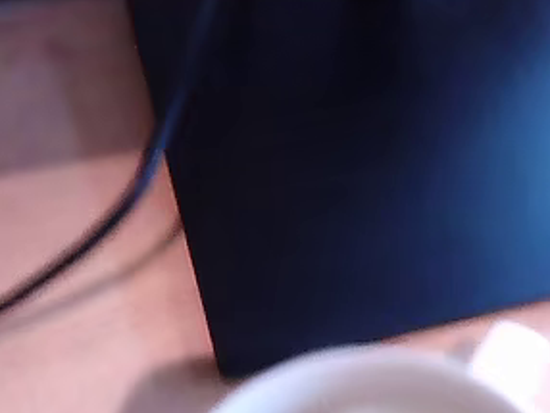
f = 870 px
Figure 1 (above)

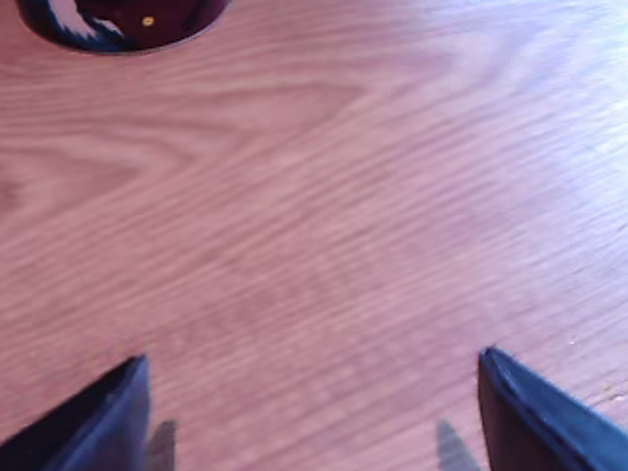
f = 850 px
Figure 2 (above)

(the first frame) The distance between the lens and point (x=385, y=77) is 12.5 inches.
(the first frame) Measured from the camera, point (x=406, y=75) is 12.5 inches away.
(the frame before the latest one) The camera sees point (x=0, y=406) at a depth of 9.9 inches.
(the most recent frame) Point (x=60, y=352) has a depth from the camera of 7.2 inches.
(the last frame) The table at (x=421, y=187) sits 8.9 inches from the camera.
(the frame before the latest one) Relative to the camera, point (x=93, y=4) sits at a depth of 13.9 inches.
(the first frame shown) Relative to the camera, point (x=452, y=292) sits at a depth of 10.4 inches.
